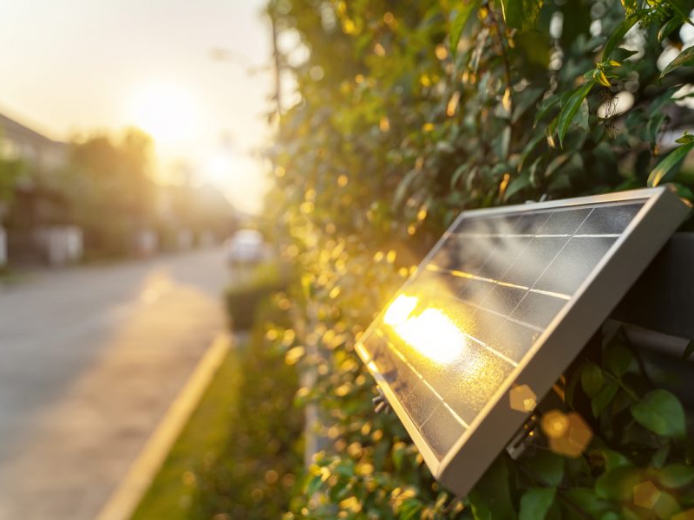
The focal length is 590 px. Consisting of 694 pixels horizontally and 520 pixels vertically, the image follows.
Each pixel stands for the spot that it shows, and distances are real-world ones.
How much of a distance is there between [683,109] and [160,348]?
10855mm

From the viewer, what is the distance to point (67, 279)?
2680cm

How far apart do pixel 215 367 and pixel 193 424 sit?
9.61 feet

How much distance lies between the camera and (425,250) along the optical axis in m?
2.60

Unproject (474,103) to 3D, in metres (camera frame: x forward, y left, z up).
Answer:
(2.10, -0.45, 0.56)

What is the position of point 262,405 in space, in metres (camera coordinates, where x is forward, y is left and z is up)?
(5.92, 0.85, -1.46)

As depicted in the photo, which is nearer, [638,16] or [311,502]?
[638,16]

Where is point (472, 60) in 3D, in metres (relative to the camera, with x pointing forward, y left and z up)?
(1.78, -0.38, 0.60)

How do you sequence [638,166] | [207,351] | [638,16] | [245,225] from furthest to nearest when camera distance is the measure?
[207,351], [245,225], [638,166], [638,16]

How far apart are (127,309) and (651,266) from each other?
17.0 meters

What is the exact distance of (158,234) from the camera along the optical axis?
53836 mm

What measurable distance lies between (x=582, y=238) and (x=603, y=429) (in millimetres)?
466

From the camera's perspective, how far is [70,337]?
12.5 metres

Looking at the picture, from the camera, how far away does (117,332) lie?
13.2m

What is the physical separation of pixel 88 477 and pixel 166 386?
10.9 feet

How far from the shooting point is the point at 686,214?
1.03m

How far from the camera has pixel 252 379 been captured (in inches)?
271

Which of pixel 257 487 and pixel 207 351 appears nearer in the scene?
pixel 257 487

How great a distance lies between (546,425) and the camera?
4.10 ft

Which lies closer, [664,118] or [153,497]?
[664,118]

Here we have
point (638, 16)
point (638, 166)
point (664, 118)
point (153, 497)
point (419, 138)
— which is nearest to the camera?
point (638, 16)

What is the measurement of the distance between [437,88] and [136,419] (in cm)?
656

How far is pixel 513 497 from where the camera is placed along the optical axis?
119 cm
